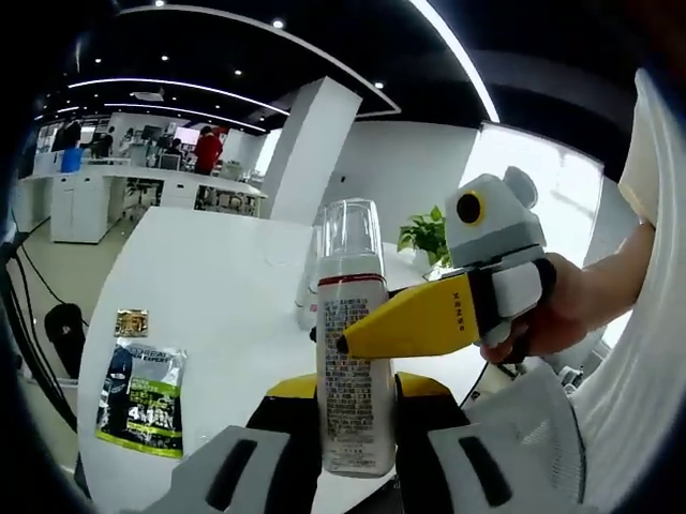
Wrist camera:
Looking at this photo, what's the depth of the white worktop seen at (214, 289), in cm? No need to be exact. About 40 cm from the camera.
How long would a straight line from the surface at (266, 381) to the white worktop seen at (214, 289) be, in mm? The distance is about 242 mm.
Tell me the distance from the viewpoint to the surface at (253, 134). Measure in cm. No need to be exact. The depth is 501 cm.
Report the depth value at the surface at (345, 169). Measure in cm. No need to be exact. About 356 cm.
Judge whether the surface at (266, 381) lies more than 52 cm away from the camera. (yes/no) no
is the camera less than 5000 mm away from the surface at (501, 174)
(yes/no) yes
